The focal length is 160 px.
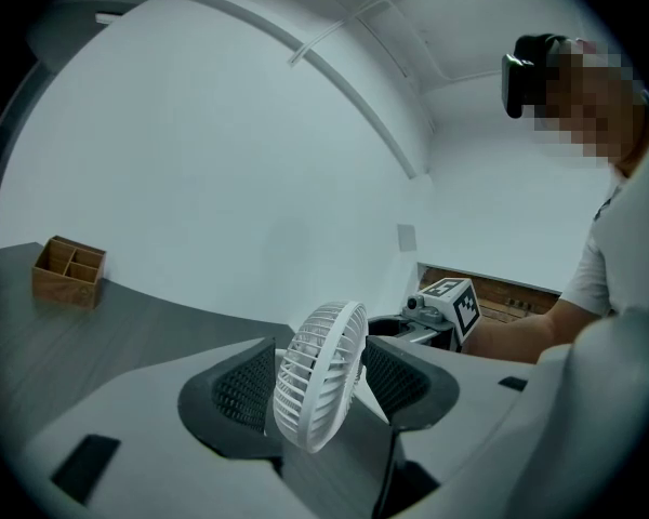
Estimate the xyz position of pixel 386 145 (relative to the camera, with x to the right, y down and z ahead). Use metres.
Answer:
(0.465, -0.841, 1.033)

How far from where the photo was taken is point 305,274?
2.658 ft

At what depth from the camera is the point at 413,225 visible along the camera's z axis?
1.233m

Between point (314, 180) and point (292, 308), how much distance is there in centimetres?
64.5

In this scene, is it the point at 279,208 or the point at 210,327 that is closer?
the point at 210,327

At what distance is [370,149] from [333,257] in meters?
0.752

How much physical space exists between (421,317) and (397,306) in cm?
110.8

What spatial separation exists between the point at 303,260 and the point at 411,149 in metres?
1.306

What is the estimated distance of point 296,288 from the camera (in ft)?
2.603

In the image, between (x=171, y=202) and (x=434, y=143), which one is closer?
(x=171, y=202)

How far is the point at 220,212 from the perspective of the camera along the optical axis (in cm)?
53.6

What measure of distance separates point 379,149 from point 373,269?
84.7 cm

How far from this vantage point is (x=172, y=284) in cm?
46.9

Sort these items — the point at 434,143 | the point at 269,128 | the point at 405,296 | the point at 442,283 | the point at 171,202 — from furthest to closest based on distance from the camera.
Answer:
the point at 434,143 > the point at 405,296 > the point at 269,128 > the point at 171,202 > the point at 442,283

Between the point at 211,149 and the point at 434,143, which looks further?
the point at 434,143

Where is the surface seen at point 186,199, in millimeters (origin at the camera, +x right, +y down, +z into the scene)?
(-484, -213, 454)

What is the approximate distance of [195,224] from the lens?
48.9cm

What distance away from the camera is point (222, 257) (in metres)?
0.570

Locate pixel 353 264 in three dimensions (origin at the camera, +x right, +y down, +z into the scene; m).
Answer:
(0.176, 0.030, 1.000)

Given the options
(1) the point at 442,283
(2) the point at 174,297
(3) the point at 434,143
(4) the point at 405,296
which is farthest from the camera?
(3) the point at 434,143

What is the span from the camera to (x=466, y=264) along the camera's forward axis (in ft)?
3.202

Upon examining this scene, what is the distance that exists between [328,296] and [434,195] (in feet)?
4.218

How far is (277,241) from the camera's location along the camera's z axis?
2.276 ft
